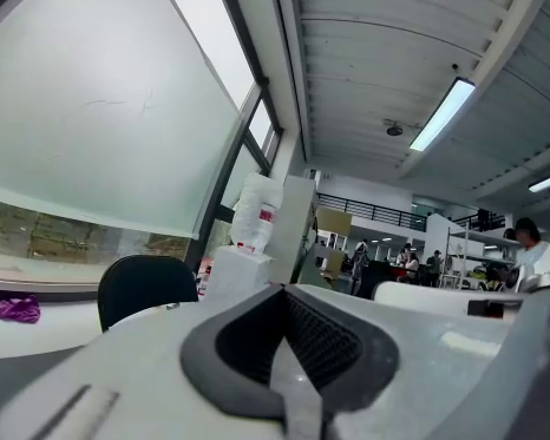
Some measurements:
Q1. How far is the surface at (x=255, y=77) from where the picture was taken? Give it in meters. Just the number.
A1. 1.496

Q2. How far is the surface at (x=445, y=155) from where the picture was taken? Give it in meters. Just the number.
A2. 2.043

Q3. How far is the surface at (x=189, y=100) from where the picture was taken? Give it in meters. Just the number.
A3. 0.935

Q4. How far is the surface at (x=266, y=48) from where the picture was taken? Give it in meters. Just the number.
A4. 1.195

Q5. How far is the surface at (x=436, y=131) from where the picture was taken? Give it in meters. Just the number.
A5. 1.384

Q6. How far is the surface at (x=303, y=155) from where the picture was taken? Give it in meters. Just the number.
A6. 3.177

